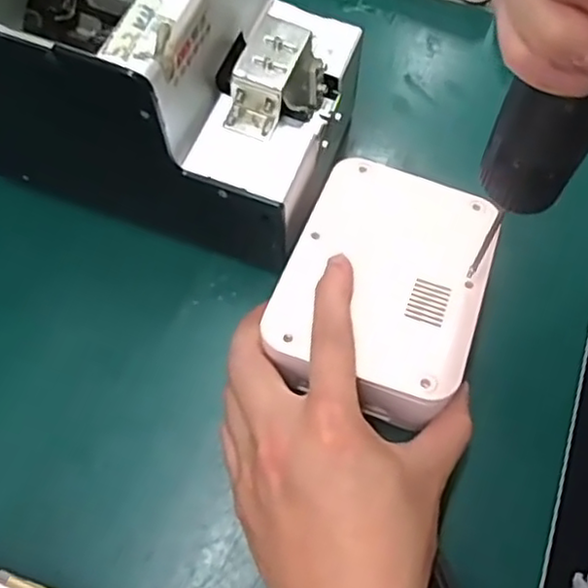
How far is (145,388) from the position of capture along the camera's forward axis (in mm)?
370

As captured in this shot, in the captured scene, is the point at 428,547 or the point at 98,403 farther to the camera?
the point at 98,403

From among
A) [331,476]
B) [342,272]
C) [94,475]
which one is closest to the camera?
[331,476]

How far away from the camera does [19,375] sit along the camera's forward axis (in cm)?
37.2

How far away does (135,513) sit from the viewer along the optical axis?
1.128 feet

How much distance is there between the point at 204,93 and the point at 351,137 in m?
0.123

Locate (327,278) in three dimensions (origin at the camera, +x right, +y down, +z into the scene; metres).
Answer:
(0.018, -0.008, 0.317)

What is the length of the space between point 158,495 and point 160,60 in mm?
208

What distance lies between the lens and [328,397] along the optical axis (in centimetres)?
28.3

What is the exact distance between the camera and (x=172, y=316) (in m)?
0.383

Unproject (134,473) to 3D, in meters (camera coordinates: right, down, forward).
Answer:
(-0.076, 0.088, 0.352)

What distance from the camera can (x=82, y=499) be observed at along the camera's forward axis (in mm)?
347

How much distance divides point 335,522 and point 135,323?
17.2cm

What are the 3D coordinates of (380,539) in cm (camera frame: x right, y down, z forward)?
(3.5, 9.4, 26.1)

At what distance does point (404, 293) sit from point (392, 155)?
0.136 meters

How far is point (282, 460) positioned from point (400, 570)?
6.3 cm

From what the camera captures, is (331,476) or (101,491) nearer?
(331,476)

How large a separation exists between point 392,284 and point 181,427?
0.439 ft

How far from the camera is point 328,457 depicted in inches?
10.71

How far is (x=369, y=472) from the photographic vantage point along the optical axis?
27.3cm

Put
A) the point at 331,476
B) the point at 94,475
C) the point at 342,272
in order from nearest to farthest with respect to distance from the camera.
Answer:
1. the point at 331,476
2. the point at 342,272
3. the point at 94,475

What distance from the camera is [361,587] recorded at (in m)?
0.257

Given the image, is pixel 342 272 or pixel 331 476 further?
pixel 342 272
